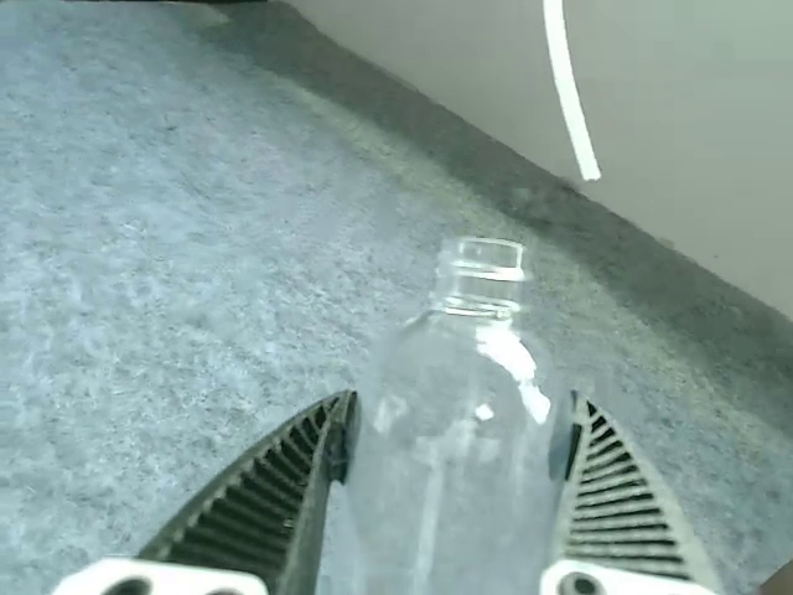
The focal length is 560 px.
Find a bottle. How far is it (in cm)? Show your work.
Location: (455, 480)
Edges: (360, 407), (570, 438)
Apparent size = √((570 - 360)² + (438 - 407)²) = 212 px
Physical size ≈ 4.2 cm
Distance = focal length × physical size / apparent size = 560 × 4.2 / 212 = 11.1 cm
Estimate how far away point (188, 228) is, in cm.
32.6
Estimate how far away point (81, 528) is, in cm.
19.2
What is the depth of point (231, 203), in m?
0.354
